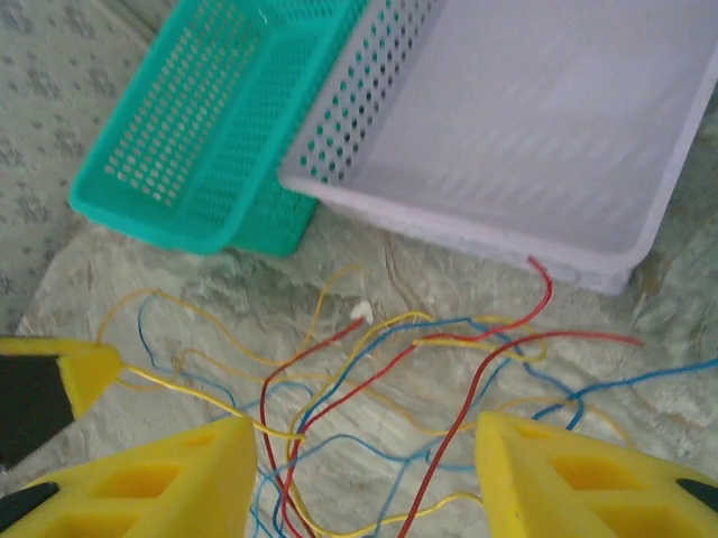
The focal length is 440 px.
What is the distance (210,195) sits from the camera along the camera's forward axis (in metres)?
0.499

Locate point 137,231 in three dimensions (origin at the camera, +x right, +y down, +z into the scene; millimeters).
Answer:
(-183, -31, 357)

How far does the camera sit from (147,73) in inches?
18.23

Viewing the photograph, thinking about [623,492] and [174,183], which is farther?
[174,183]

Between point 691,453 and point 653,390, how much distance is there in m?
0.034

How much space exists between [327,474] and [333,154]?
25.5cm

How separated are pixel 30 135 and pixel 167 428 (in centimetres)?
51.2

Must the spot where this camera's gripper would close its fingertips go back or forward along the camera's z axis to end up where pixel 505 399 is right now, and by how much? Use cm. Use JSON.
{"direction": "forward", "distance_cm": 18.9}

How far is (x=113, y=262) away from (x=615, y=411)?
1.818 ft

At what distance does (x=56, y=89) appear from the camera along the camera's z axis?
0.653m

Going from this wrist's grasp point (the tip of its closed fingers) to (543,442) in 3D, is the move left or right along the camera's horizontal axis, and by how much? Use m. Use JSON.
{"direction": "right", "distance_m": 0.031}

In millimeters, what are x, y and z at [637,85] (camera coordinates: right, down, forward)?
(200, -133, 313)

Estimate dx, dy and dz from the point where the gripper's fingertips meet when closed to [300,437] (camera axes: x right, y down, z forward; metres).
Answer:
(-0.047, 0.094, 0.242)

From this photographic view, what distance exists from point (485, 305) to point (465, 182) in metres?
0.104

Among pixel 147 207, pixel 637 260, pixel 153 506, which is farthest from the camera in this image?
pixel 147 207

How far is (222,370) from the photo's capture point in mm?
402

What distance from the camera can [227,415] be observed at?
1.251 ft

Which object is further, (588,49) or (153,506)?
(588,49)

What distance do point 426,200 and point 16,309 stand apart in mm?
647

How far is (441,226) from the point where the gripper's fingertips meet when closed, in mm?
178

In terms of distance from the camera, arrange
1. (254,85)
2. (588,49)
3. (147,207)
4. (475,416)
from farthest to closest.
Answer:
(254,85), (147,207), (588,49), (475,416)

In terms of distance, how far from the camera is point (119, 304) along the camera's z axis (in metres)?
0.510

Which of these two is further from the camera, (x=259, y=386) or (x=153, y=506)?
(x=259, y=386)

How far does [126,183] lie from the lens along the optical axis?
0.471 metres

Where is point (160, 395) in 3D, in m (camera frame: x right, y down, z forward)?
(-0.195, 0.123, 0.426)

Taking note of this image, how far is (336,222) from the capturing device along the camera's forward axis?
15.84 inches

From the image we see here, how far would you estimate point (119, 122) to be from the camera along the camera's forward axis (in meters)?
0.455
